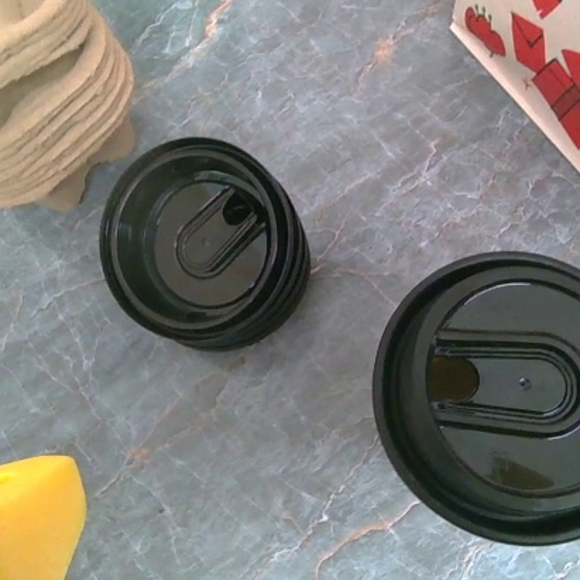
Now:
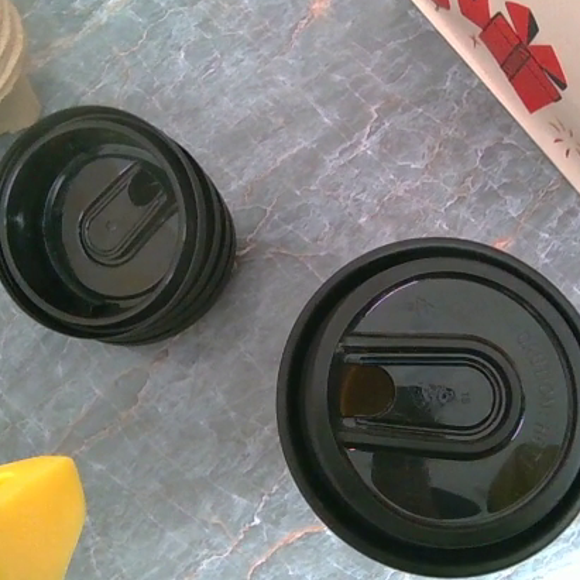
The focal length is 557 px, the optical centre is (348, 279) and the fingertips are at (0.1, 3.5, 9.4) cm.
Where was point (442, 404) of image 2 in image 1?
[520, 391]
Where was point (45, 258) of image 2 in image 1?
[144, 270]
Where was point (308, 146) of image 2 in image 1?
[373, 176]
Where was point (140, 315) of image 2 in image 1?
[230, 321]
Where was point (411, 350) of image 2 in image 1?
[494, 345]
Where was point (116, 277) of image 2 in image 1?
[206, 288]
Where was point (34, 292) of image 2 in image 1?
[136, 298]
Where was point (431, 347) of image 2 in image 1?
[511, 343]
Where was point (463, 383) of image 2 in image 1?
[539, 374]
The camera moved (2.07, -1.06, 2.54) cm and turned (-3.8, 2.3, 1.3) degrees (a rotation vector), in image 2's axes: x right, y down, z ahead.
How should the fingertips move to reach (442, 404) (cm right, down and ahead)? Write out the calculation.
In image 1: (520, 391)
Lens distortion: small
Without the rotation = (520, 391) rotated by (3.8, -2.3, -1.3) degrees = (496, 348)
Parallax in y = 348 - 404 = -56 px
Pixels from centre = 348 - 279 = 69 px
Depth = (focal length * move down - pixels from centre * move ahead) / parallax = (557 * (-1.06) - 69 * 2.54) / (-56) = (-590.42 - 175.26) / (-56) = -765.68 / (-56) = 13.7 cm
Right of the camera = (x - centre x) * depth / focal length = (442 - 348) * 13.7 / 557 = 2.3 cm
Down from the camera = (y - centre y) * depth / focal length = (404 - 279) * 13.7 / 557 = 3.1 cm
Offset = (right, down, depth) - fingertips = (2.3, 3.1, 13.7) - (0.1, 3.5, 9.4) = (2.2, -0.4, 4.3) cm
If I closed now, would that point be between the fingertips? no
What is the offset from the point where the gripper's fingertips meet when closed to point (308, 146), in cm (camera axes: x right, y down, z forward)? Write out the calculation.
In image 1: (373, 176)
Lens distortion: small
Without the rotation = (373, 176) rotated by (3.8, -2.3, -1.3) degrees = (348, 137)
Parallax in x = 348 - 308 = 40 px
Pixels from centre = 348 - 348 = 0 px
Depth = (focal length * move right - pixels from centre * move ahead) / parallax = (557 * 2.07 - 0 * 2.54) / 40 = (1152.99 - 0) / 40 = 1152.99 / 40 = 28.8 cm
Right of the camera = (x - centre x) * depth / focal length = (308 - 348) * 28.8 / 557 = -2.1 cm
Down from the camera = (y - centre y) * depth / focal length = (146 - 279) * 28.8 / 557 = -6.9 cm
Offset = (right, down, depth) - fingertips = (-2.1, -6.9, 28.8) - (0.1, 3.5, 9.4) = (-2.2, -10.4, 19.4) cm
If I closed now, would that point be between the fingertips? no
